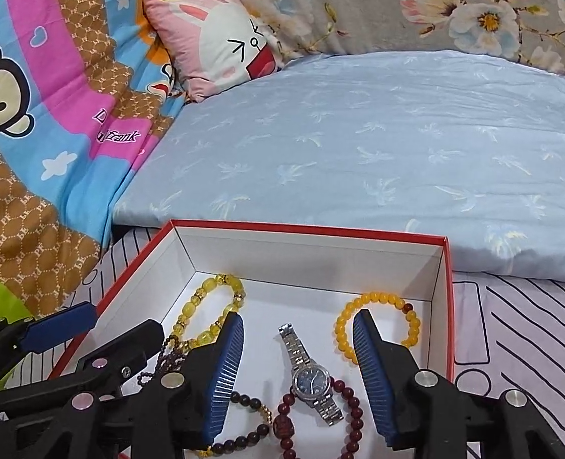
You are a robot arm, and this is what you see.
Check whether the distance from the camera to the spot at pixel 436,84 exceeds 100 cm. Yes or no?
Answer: No
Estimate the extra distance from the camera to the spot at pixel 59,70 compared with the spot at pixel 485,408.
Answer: 35.6 cm
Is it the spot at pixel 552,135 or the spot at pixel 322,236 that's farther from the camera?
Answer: The spot at pixel 552,135
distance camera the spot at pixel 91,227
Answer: 36.8 cm
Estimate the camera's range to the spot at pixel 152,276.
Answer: 25.1 cm
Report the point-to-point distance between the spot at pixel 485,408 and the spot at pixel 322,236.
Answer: 16.8 cm
